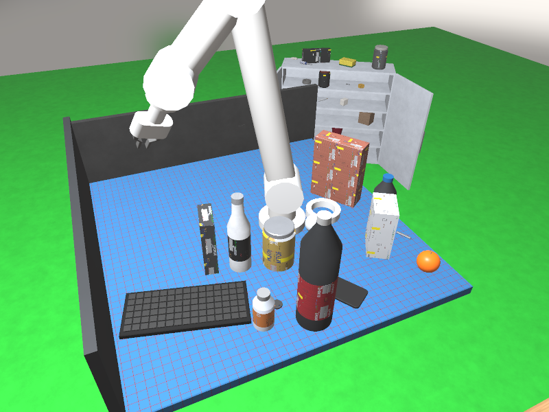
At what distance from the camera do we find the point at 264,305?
929mm

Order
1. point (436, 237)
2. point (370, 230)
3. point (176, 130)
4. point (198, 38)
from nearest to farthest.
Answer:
point (198, 38) < point (370, 230) < point (176, 130) < point (436, 237)

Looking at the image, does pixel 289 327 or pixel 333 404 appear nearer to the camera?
pixel 289 327

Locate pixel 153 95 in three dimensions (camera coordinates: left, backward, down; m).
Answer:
(0.264, -0.911, -0.240)

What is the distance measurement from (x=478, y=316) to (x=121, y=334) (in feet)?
5.462

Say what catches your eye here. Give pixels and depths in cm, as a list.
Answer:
- jar (278,244): 106.2 cm
- keyboard (184,310): 100.0 cm
- bottle (239,236): 104.9 cm

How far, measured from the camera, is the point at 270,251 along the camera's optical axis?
3.563ft

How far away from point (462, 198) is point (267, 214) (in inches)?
75.18

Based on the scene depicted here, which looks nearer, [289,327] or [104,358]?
[104,358]

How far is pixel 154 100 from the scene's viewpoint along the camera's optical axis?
917 millimetres

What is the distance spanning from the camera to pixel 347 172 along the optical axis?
4.279 feet

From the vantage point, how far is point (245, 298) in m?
1.035

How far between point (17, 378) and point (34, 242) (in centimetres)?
87.1

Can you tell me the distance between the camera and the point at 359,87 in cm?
279.7

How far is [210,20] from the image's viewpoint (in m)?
0.877

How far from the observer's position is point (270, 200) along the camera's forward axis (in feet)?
3.829

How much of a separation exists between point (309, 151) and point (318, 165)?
1.055ft

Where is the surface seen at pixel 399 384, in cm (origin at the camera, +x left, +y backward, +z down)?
(-50.0, -167.5, 71.7)
